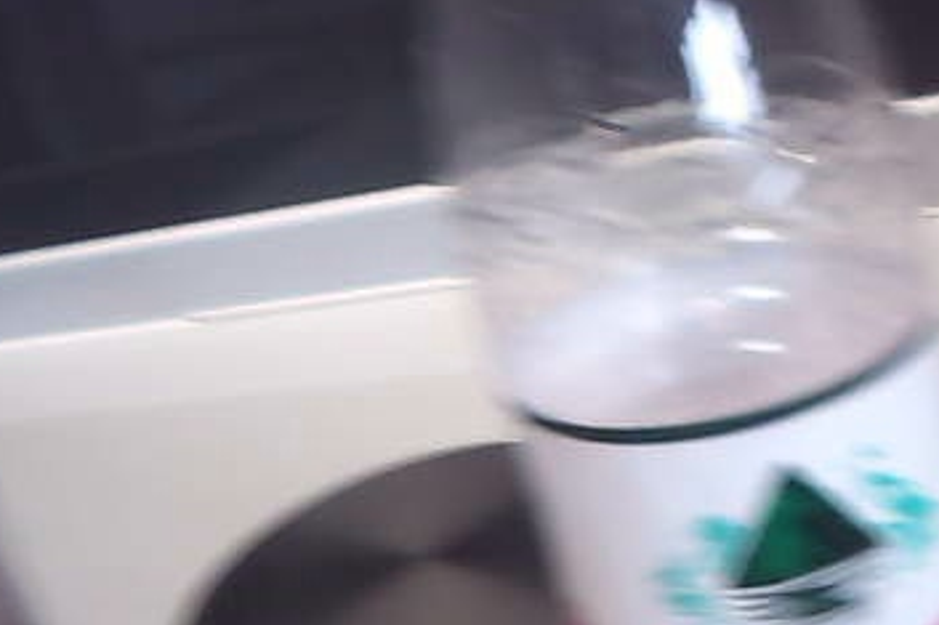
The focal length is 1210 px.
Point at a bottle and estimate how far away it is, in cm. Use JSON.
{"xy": [669, 131], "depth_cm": 14.8}
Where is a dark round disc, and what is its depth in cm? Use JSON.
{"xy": [392, 605], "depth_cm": 37.6}
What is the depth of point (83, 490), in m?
0.53
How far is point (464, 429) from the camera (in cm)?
49.5
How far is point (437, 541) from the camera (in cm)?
40.8
